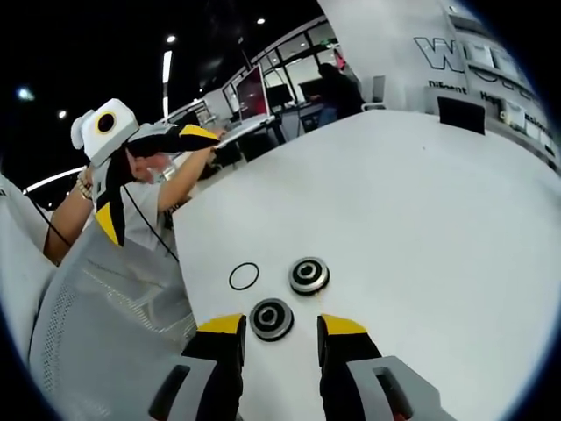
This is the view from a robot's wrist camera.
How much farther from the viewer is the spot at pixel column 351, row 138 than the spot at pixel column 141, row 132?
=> 14.2 inches
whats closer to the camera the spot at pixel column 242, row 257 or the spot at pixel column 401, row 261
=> the spot at pixel column 401, row 261
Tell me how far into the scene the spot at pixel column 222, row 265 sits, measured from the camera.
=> 10.3 inches
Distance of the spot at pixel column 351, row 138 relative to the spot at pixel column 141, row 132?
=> 22.1 inches
